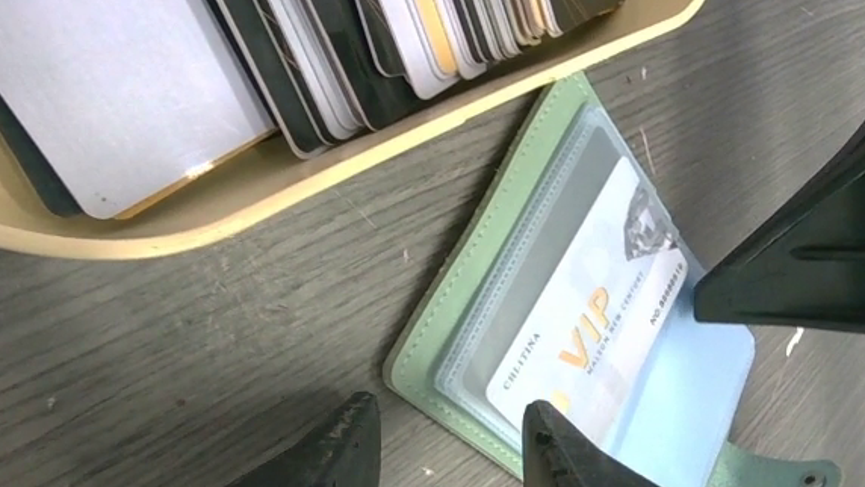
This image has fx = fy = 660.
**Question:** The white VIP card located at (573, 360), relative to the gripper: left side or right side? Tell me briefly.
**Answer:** My answer: right.

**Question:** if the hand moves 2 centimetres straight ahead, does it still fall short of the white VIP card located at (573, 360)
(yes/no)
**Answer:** yes

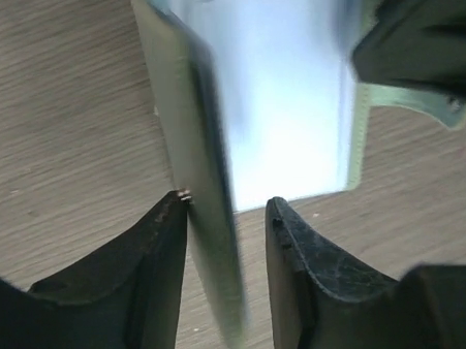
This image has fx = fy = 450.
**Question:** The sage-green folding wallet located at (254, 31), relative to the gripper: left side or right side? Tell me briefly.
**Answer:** My answer: right.

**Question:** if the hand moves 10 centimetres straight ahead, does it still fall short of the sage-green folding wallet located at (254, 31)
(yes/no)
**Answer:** no

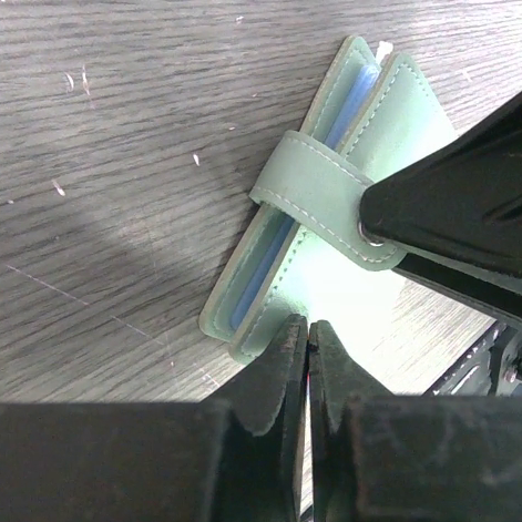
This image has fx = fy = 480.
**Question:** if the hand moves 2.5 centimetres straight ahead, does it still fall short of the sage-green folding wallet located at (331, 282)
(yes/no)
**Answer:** no

